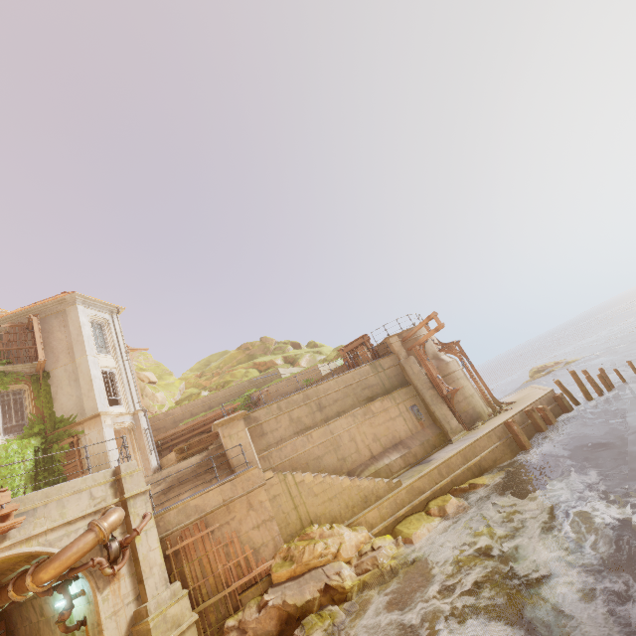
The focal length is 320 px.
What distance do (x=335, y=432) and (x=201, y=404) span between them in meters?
12.7

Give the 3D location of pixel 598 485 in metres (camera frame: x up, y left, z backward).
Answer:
(-6.00, -10.06, -11.39)

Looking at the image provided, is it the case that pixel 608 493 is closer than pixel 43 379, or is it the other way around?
pixel 608 493

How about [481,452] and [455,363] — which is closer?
[481,452]

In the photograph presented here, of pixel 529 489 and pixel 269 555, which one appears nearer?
pixel 269 555

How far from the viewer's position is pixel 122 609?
29.0 feet

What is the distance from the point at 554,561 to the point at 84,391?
74.7 feet

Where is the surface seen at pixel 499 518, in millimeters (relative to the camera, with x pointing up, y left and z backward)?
(-6931, -6278, -11008)

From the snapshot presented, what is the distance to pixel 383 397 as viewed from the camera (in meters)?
18.3

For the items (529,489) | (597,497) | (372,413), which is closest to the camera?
(597,497)

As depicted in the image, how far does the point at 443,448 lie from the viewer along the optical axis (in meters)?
17.2

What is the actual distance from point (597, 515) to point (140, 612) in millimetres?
13373

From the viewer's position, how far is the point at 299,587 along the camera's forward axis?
1022 centimetres

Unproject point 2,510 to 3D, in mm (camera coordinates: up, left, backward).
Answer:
(-4760, 7810, -7871)

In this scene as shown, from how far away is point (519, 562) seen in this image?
8570 millimetres

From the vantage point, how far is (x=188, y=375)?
37.9 metres

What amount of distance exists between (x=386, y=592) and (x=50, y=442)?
743 inches

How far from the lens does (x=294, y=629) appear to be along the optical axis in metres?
9.34

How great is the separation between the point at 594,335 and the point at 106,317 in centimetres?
8748

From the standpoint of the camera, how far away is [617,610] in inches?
243

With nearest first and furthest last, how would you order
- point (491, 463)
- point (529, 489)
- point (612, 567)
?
point (612, 567) < point (529, 489) < point (491, 463)

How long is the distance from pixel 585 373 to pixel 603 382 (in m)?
0.99

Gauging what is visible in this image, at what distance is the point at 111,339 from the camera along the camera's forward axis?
22.7 meters
